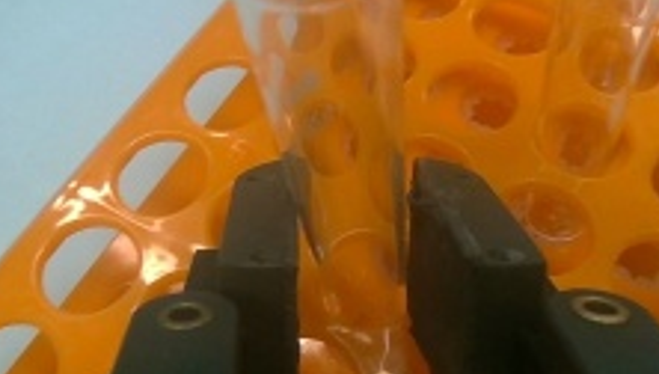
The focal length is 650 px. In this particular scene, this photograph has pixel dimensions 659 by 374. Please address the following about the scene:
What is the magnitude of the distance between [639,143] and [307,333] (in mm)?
74

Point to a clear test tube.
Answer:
(319, 57)

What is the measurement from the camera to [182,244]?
0.116m

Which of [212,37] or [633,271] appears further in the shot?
[212,37]

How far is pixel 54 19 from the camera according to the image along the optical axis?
0.222m

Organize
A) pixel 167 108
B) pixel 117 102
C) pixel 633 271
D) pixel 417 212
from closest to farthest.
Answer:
pixel 417 212 → pixel 633 271 → pixel 167 108 → pixel 117 102

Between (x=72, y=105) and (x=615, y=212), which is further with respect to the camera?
(x=72, y=105)

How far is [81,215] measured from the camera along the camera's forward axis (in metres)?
0.120

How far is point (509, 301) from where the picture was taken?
75 mm

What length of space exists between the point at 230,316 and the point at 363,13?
35 millimetres

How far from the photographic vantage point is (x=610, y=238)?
0.113 metres

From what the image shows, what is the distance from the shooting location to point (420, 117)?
12.9cm

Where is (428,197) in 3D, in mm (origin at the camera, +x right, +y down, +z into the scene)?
(13, 2, 88)

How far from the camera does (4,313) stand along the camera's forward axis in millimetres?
110

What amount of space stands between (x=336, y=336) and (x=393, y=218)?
0.067 feet

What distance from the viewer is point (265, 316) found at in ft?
0.244

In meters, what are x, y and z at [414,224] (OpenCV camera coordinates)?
(0.012, 0.005, 0.091)

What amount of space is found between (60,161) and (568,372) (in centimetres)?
16.4

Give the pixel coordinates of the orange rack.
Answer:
[126,185]
